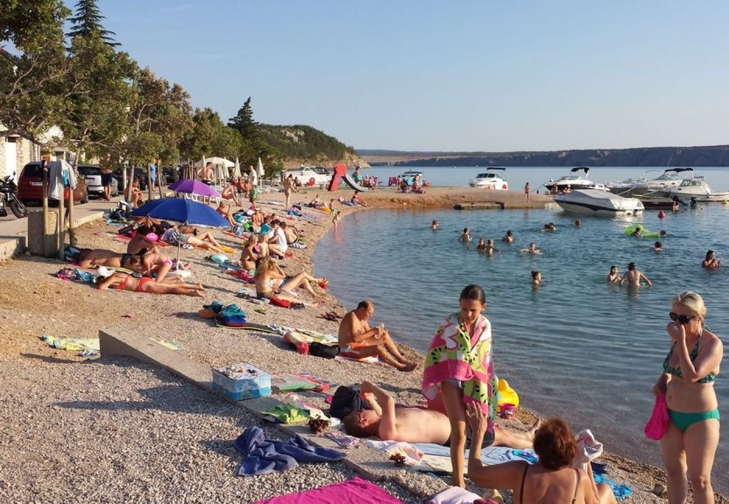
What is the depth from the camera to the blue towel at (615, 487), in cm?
659.0
